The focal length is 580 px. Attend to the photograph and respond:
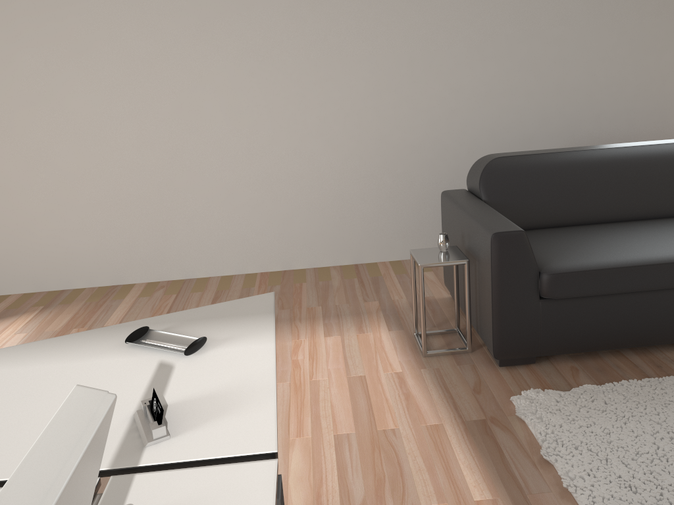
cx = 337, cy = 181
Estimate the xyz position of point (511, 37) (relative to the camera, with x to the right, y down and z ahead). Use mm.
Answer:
(1181, -977, 3931)

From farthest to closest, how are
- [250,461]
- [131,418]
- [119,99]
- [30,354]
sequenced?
[119,99] > [30,354] > [131,418] > [250,461]

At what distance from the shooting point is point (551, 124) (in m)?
4.06

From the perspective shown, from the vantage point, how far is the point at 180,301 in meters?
3.69

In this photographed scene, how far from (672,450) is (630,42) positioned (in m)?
2.89

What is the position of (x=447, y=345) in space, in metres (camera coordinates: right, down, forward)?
(0.55, 0.82, 2.88)

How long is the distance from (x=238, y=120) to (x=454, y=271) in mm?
1822

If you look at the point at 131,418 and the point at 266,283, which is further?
the point at 266,283

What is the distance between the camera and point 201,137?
392cm

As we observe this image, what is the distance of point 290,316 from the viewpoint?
3.34 metres

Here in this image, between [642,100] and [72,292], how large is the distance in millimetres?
4186

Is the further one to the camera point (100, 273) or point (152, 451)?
point (100, 273)

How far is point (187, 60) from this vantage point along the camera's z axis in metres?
3.82

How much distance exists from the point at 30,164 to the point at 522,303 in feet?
10.6

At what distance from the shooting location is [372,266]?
4085mm

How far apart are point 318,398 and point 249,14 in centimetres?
246

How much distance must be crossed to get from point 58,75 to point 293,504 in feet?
10.1

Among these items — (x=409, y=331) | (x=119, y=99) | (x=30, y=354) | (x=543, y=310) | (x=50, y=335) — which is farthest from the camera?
(x=119, y=99)

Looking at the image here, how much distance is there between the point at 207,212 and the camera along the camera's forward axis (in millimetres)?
4020

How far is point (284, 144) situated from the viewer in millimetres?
3968

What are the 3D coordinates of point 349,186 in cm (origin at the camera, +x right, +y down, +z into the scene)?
(9, 4, 405)

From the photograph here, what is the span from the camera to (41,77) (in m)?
3.78

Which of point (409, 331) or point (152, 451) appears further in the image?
point (409, 331)
